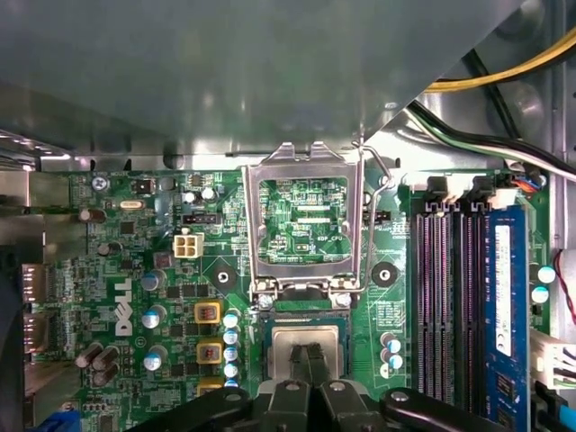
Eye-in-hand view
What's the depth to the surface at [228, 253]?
17 centimeters.
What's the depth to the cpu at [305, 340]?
16 centimeters.
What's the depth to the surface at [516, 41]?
18 centimeters.
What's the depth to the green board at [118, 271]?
17 centimeters.
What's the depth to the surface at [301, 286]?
16 centimeters.
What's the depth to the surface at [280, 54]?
7 centimeters.
